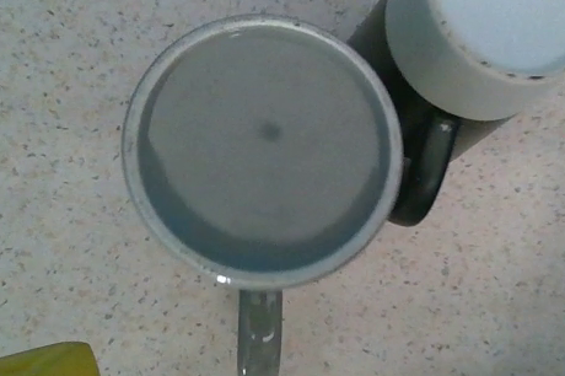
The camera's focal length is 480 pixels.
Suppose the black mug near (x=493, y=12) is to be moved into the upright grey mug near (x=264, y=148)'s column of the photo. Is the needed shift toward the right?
no

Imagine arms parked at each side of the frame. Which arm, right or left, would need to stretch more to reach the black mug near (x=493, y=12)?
left

